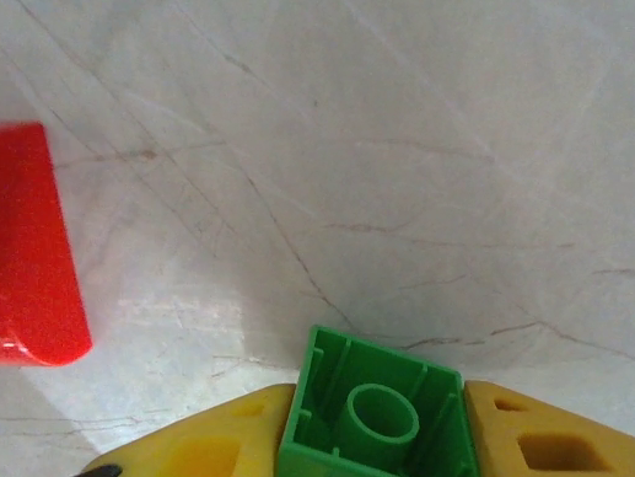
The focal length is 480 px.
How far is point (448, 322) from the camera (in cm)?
9.9
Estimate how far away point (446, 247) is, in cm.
9.3
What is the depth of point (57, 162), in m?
0.088
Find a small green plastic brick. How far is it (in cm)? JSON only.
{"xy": [375, 450], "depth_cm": 7.5}
